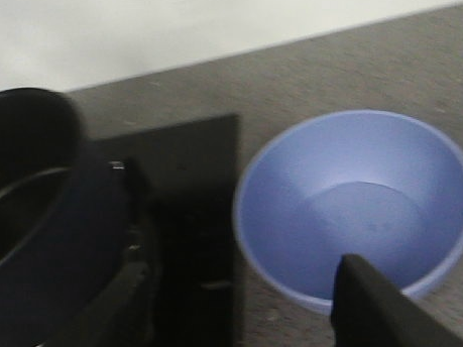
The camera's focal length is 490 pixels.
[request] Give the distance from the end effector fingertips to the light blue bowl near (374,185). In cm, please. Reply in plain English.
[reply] Approximately 28.2 cm.
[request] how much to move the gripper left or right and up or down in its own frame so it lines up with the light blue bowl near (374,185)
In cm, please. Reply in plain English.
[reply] Go 10.3 cm to the right and 8.1 cm down.
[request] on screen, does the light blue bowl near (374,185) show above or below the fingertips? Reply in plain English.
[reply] The light blue bowl near (374,185) appears above the fingertips in the image.
